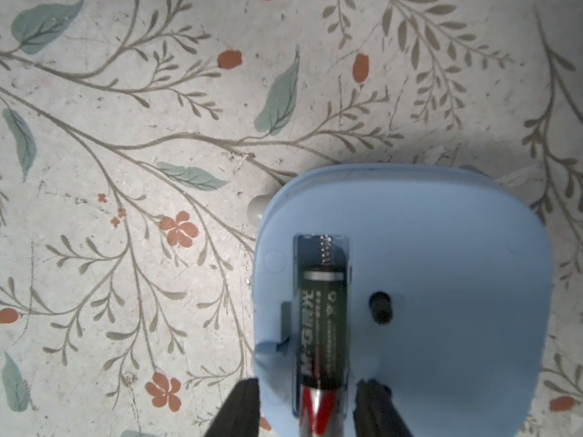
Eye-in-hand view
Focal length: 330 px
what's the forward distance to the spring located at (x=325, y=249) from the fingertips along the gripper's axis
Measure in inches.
0.8 in.

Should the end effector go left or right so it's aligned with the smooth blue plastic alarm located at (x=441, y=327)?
Right.

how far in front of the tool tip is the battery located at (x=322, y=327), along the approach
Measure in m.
0.010 m.

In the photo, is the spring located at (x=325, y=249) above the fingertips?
Yes.

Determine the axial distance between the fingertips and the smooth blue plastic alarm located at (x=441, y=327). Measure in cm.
1.2 cm.

